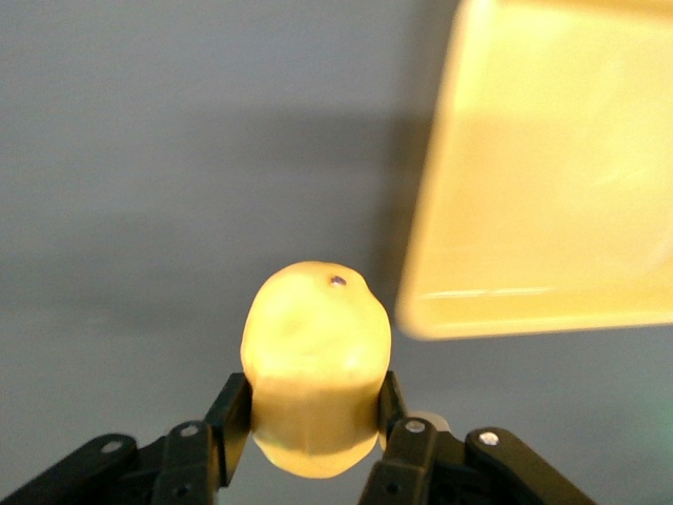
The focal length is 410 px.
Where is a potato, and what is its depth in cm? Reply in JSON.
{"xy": [317, 334], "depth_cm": 13.9}
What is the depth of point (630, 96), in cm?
28.5
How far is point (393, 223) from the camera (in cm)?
29.9
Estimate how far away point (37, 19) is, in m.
0.204
